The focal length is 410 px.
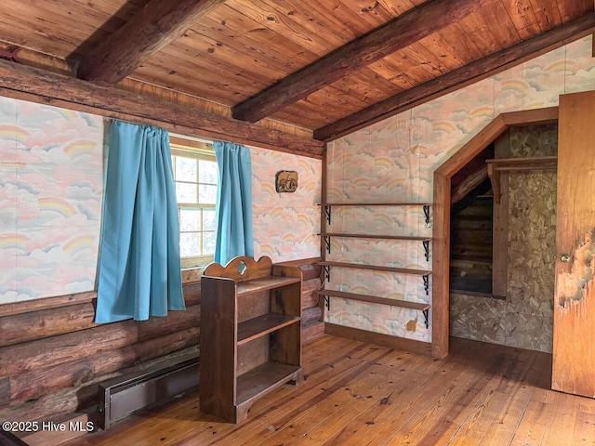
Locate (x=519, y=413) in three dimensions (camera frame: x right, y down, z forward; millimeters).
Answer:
(1679, 1440, 3104)

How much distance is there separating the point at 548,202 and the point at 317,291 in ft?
9.26

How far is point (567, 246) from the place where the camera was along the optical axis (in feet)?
11.4

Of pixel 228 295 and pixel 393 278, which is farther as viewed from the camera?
pixel 393 278

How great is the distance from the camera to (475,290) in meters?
5.21

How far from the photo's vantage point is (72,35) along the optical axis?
2.52 m

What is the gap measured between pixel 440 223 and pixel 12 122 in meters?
3.76

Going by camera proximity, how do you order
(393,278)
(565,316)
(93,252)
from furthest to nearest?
1. (393,278)
2. (565,316)
3. (93,252)

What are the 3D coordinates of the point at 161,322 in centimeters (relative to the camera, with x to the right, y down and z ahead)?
(-110, 81, 332)

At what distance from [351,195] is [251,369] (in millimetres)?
2394

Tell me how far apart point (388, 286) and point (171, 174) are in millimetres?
2759

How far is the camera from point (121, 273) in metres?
2.93

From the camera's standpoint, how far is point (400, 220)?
181 inches

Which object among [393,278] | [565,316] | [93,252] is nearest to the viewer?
[93,252]

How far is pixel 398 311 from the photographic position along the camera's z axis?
4.63 m

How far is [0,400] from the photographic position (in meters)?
2.40

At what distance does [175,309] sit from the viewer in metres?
3.30

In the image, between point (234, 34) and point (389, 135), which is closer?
point (234, 34)

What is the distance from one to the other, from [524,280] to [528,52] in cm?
244

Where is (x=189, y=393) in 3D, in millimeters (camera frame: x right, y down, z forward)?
(-888, 1398, 3359)

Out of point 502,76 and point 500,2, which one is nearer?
point 500,2

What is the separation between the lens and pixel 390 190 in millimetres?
4668

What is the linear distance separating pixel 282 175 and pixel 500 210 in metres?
2.63
